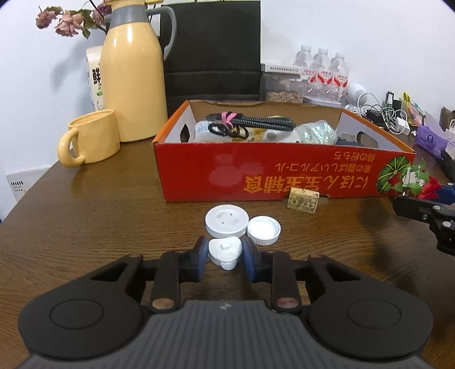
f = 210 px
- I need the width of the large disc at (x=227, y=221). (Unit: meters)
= 0.040
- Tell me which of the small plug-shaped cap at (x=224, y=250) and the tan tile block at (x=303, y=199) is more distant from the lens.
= tan tile block
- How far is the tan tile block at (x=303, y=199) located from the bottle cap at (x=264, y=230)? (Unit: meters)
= 0.058
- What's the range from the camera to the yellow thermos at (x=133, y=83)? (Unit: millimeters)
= 340
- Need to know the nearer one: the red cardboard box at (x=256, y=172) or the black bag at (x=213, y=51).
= red cardboard box
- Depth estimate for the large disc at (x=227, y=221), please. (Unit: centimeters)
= 19.2
